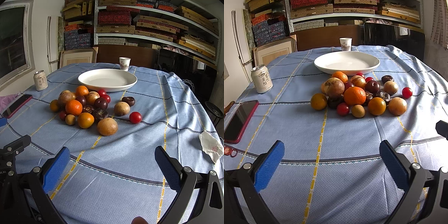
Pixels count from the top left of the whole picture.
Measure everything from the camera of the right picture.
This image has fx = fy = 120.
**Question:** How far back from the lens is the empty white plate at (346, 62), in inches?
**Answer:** I'd say 18.4 inches.

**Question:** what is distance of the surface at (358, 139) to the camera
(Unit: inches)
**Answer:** Roughly 7.5 inches.

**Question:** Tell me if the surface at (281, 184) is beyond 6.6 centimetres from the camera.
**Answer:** yep

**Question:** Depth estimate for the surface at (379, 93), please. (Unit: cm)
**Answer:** Roughly 26.3 centimetres from the viewpoint.

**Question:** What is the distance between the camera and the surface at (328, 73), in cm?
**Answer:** I'd estimate 40.4 centimetres.

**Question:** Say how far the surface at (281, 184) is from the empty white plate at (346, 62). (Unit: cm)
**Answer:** Roughly 47.8 centimetres in a straight line.

